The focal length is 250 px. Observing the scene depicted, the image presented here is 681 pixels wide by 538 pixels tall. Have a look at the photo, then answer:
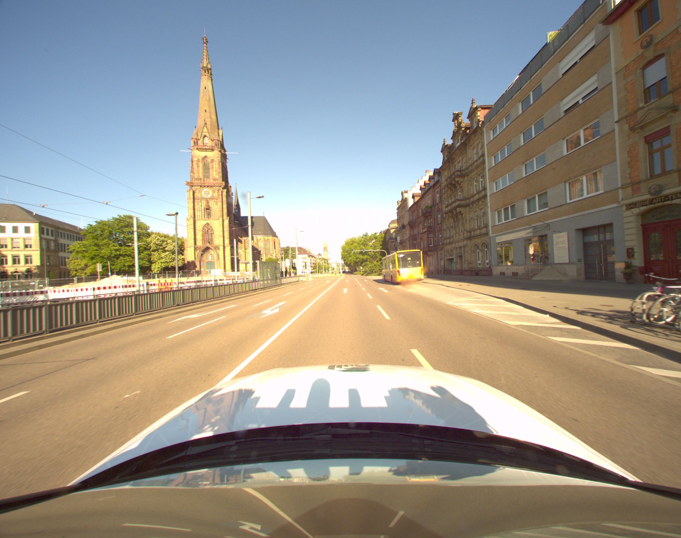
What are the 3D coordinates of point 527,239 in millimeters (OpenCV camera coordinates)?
(16288, -2432, 22804)

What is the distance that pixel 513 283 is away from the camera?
17833 millimetres

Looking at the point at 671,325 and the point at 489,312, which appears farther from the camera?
the point at 489,312

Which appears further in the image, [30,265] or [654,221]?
[30,265]

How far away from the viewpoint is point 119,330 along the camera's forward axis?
8.39 m

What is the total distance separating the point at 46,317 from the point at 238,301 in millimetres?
9183

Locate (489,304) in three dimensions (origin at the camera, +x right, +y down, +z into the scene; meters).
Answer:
(5.42, 1.39, 9.61)

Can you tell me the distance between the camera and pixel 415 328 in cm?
652

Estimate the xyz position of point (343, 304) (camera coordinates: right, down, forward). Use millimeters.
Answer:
(-65, 1642, 11460)

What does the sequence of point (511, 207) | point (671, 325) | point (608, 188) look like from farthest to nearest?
1. point (511, 207)
2. point (608, 188)
3. point (671, 325)

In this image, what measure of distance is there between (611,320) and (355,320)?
6132mm

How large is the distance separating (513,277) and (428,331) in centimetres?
2215

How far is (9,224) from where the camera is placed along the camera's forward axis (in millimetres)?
70946

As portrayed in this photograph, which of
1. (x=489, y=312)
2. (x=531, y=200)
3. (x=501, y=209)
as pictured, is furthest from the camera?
(x=501, y=209)

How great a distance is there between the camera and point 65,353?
5.97m

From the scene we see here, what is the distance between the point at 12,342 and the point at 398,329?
385 inches

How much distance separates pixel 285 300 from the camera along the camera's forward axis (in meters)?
14.6

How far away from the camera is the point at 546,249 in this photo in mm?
20929

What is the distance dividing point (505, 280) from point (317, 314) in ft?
58.1

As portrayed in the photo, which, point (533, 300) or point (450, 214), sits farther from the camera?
point (450, 214)

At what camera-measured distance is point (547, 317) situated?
7.02 m

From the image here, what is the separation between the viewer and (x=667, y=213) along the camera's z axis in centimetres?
1274

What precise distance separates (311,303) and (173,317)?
5.77 meters
